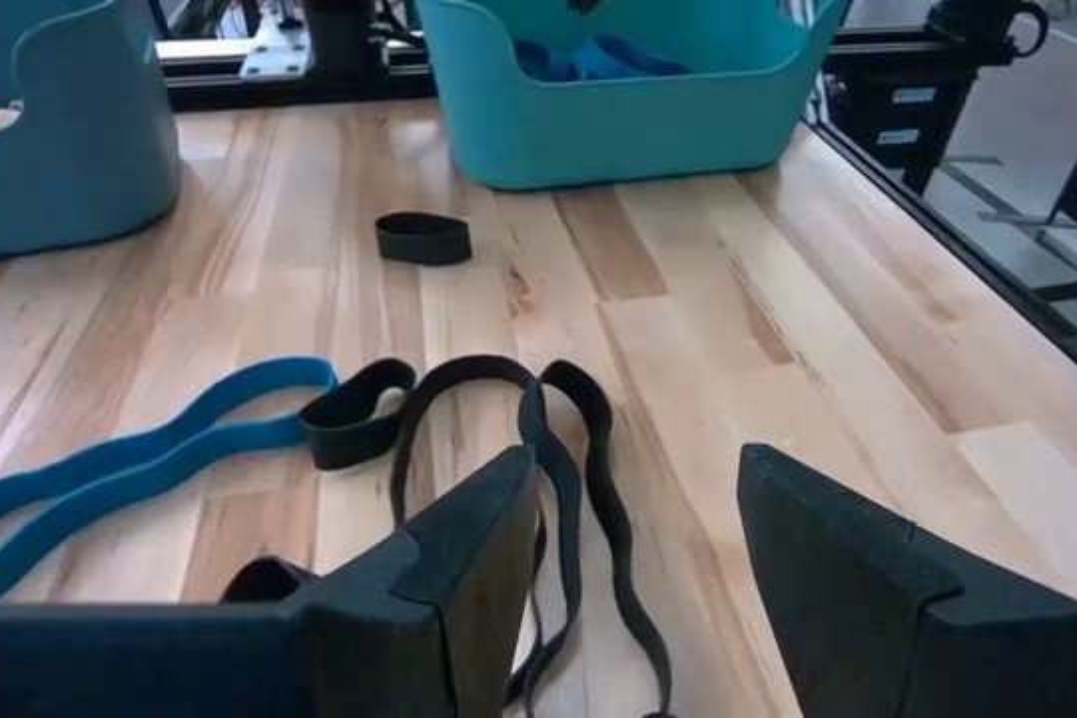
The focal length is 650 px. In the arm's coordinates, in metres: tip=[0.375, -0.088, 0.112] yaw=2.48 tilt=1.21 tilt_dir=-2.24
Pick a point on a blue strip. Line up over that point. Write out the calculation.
Blue strip: pixel (132, 467)
Going straight down, the gripper lands: below the image
Gap right in the image ≈ -0.188 m
Gap up in the image ≈ 0.095 m
Image right, in the arm's axes = (cos(yaw), sin(yaw)) = (cos(2.48), sin(2.48)) = (-0.789, 0.614)
Image up, in the arm's axes = (-sin(yaw), cos(yaw)) = (-0.614, -0.789)
Move = gap right · image right + gap up · image up = -0.188 · (-0.789, 0.614) + 0.095 · (-0.614, -0.789) = (0.090, -0.190) m
New position = tip + move = (0.375, -0.088) + (0.090, -0.190) = (0.465, -0.278) m
Distance to move = √(0.090² + (-0.190)²) = 0.210 m
Already lined up (within 0.02 m)? 0.210 ≥ 0.02, so no
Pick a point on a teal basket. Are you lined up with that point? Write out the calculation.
Teal basket: pixel (597, 130)
Going straight down, the gripper lands: below the image
Gap right in the image ≈ -0.002 m
Gap up in the image ≈ 0.324 m
Image right, in the arm's axes = (cos(yaw), sin(yaw)) = (cos(2.48), sin(2.48)) = (-0.789, 0.614)
Image up, in the arm's axes = (-sin(yaw), cos(yaw)) = (-0.614, -0.789)
Move = gap right · image right + gap up · image up = -0.002 · (-0.789, 0.614) + 0.324 · (-0.614, -0.789) = (-0.197, -0.257) m
New position = tip + move = (0.375, -0.088) + (-0.197, -0.257) = (0.178, -0.345) m
Distance to move = √((-0.197)² + (-0.257)²) = 0.324 m
Lined up (within 0.02 m)? 0.324 ≥ 0.02, so no
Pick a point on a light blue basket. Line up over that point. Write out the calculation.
Light blue basket: pixel (56, 180)
Going straight down, the gripper lands: below the image
Gap right in the image ≈ -0.288 m
Gap up in the image ≈ 0.248 m
Image right, in the arm's axes = (cos(yaw), sin(yaw)) = (cos(2.48), sin(2.48)) = (-0.789, 0.614)
Image up, in the arm's axes = (-sin(yaw), cos(yaw)) = (-0.614, -0.789)
Move = gap right · image right + gap up · image up = -0.288 · (-0.789, 0.614) + 0.248 · (-0.614, -0.789) = (0.075, -0.373) m
New position = tip + move = (0.375, -0.088) + (0.075, -0.373) = (0.450, -0.461) m
Distance to move = √(0.075² + (-0.373)²) = 0.380 m
Already lined up (within 0.02 m)? 0.380 ≥ 0.02, so no
